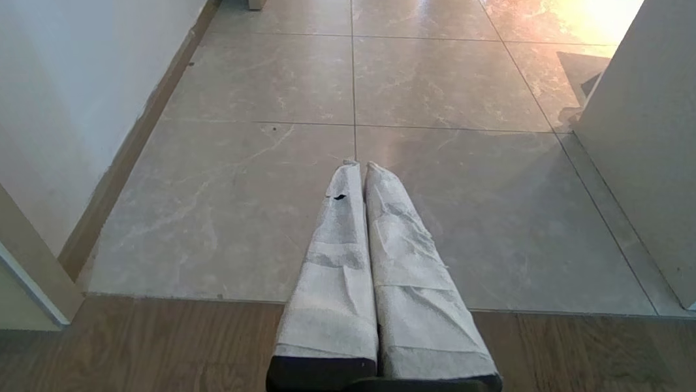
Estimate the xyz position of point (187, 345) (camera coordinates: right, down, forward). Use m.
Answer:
(-0.302, 0.281, 0.772)

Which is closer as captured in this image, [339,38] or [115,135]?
[115,135]

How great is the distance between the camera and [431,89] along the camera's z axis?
1463mm

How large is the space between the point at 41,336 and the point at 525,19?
6.756ft

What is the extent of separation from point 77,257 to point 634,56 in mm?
1373

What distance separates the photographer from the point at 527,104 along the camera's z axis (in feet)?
4.682

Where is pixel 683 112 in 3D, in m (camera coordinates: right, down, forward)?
(0.698, -0.173, 0.924)

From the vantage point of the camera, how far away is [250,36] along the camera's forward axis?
1.674 m

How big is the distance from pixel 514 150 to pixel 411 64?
1.771ft

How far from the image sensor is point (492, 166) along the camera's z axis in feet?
3.910

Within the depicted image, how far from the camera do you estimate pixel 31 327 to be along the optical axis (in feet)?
2.538

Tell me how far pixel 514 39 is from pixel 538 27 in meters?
0.183

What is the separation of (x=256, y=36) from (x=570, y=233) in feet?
4.332

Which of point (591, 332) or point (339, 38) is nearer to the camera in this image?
point (591, 332)

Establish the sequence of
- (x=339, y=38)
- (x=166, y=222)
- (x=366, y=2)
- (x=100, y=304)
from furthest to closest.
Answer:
(x=366, y=2)
(x=339, y=38)
(x=166, y=222)
(x=100, y=304)

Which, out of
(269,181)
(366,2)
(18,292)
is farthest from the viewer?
(366,2)

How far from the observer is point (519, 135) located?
130.2 centimetres

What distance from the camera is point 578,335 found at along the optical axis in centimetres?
85.0

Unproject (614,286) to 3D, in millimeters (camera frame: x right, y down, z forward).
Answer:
(567, 194, 938)

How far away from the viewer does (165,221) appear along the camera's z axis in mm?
975

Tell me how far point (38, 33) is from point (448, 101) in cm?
111.7

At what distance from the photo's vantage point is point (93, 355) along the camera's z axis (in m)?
0.747
